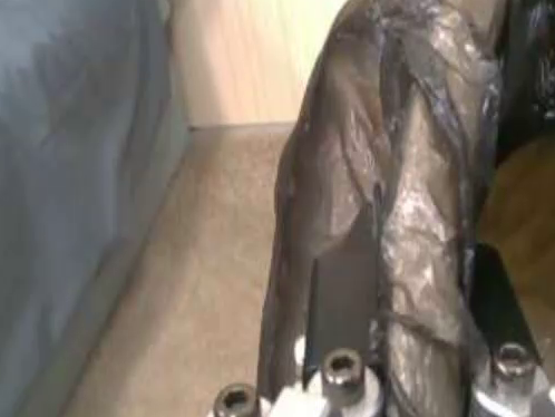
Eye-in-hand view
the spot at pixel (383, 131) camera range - 13 centimeters
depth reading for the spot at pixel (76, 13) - 65 centimeters
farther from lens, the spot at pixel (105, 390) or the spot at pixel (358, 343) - the spot at pixel (105, 390)
